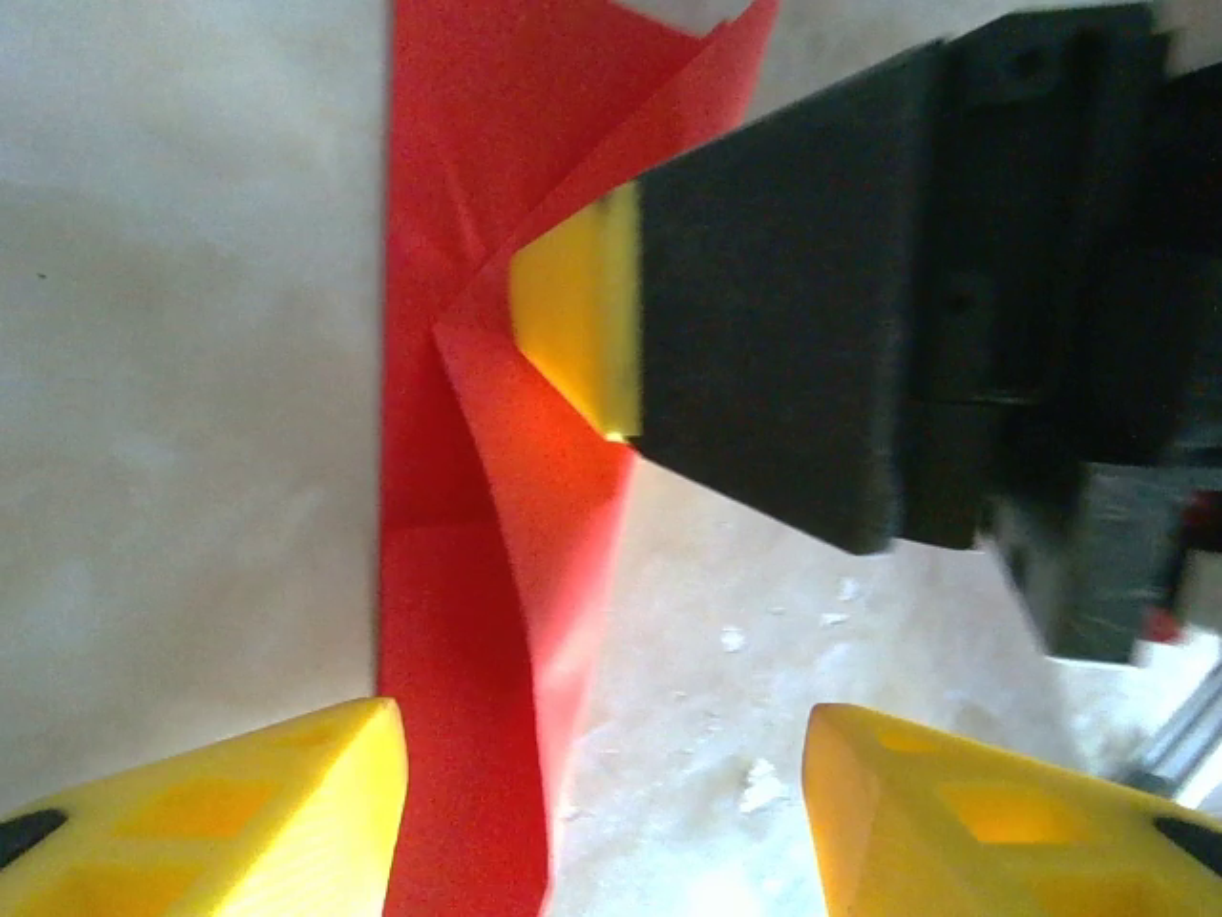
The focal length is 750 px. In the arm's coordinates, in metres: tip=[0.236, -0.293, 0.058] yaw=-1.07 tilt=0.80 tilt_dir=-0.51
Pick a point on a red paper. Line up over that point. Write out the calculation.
Red paper: at (531, 104)
Where the gripper would land: (436, 656)
Error right in the image ≈ 0.019 m
Error up in the image ≈ 0.095 m
Image right, in the arm's axes = (cos(yaw), sin(yaw)) = (cos(-1.07), sin(-1.07)) = (0.480, -0.877)
Image up, in the arm's axes = (-sin(yaw), cos(yaw)) = (0.877, 0.480)
Move = error right * image right + error up * image up = 0.019 * (0.480, -0.877) + 0.095 * (0.877, 0.480) = (0.092, 0.029) m
New position = tip + move = (0.236, -0.293) + (0.092, 0.029) = (0.328, -0.264) m
Distance to move = sqrt(0.092^2 + 0.029^2) = 0.096 m
Lined up already (within 0.02 m)? 0.096 >= 0.02, so no
